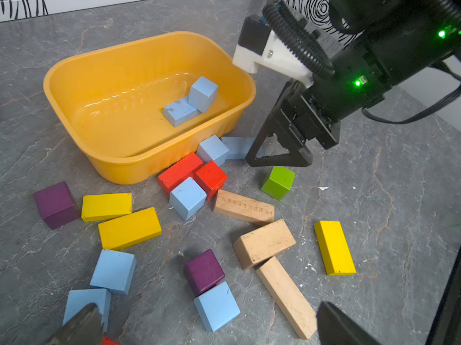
Edge to edge, how wide is the blue block @ (x=216, y=304)? Tell me briefly.

The blue block @ (x=216, y=304) has a width of 3 cm.

How far into the scene is the blue block @ (x=216, y=304), counting from the camera? Use a full sentence.

The blue block @ (x=216, y=304) has a depth from the camera of 21 cm.

Estimate the distance from the camera to the yellow tray @ (x=110, y=88). Use a full sentence.

Looking through the camera, the yellow tray @ (x=110, y=88) is about 33 cm away.

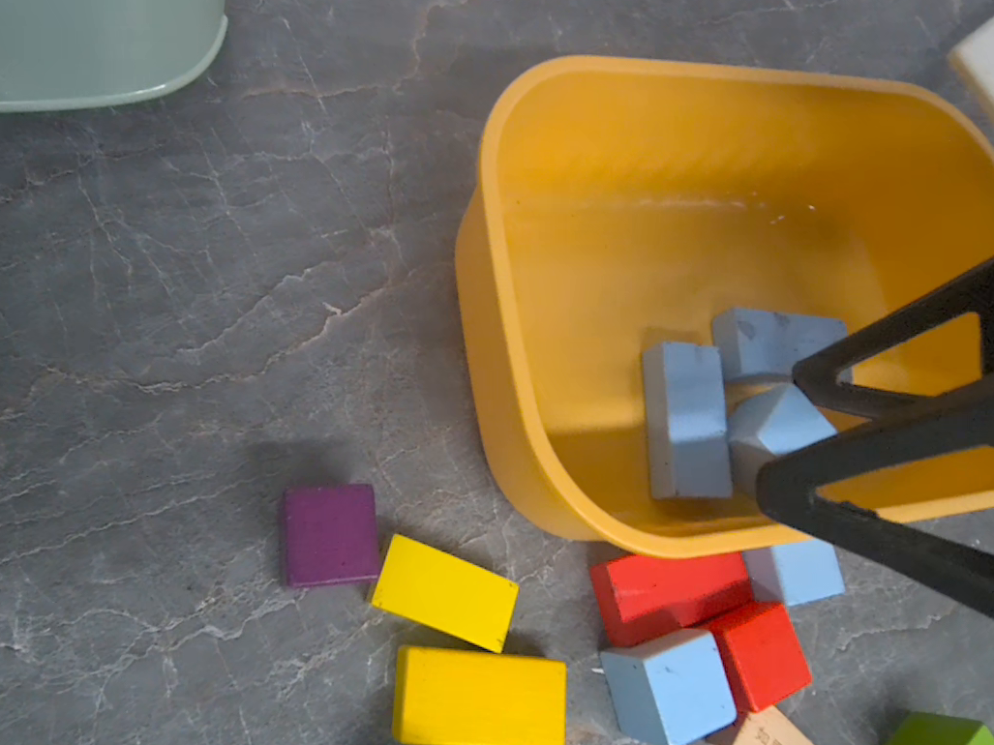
Edge to edge, how wide is the blue building block @ (x=670, y=691)? Tell me briefly.

The blue building block @ (x=670, y=691) has a width of 4 cm.

How far into the scene is the blue building block @ (x=670, y=691), counting from the camera? Use a full sentence.

The blue building block @ (x=670, y=691) has a depth from the camera of 22 cm.

